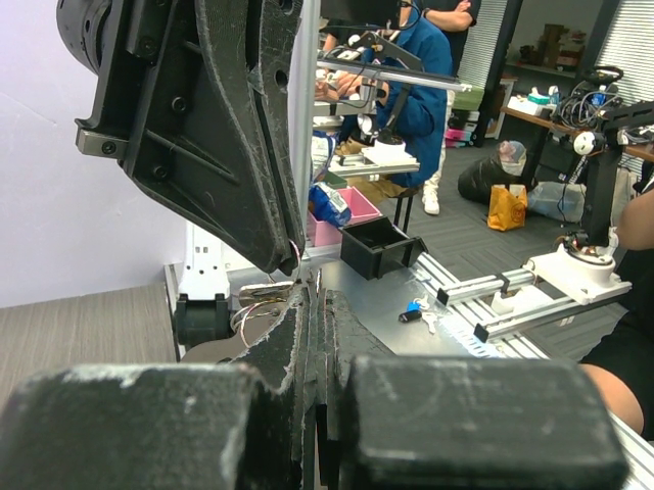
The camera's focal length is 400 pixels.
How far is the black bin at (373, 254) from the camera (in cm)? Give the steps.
True span ≈ 17.6 cm
Opposite edges: (340, 258), (418, 238)
Span in pixels = √((418 - 340)² + (258 - 238)²) = 81 px
Distance from the camera = focal length · true span / span in pixels = 400 · 17.6 / 81 = 86.9 cm
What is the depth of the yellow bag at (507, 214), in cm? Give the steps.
True span ≈ 32.5 cm
Opposite edges: (507, 186), (507, 230)
Span in pixels = 230 - 186 = 44 px
Distance from the camera = focal length · true span / span in pixels = 400 · 32.5 / 44 = 295.5 cm
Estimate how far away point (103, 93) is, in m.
0.16
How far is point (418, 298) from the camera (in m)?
0.82
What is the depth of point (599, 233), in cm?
82.0
